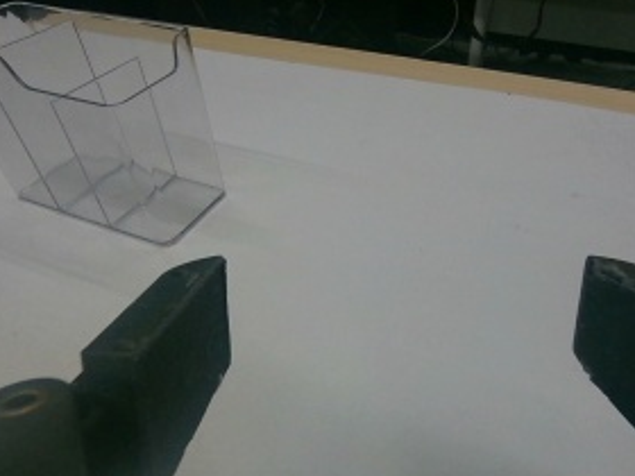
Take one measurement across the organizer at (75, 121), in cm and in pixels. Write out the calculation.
Real size ~ 11.3 cm
Edge pixels: (56, 210), (86, 15)
Size in pixels = sqrt((86 - 56)**2 + (210 - 15)**2) = 197 px
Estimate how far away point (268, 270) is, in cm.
26.2
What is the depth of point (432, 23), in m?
1.769
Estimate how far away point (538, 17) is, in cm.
144.8
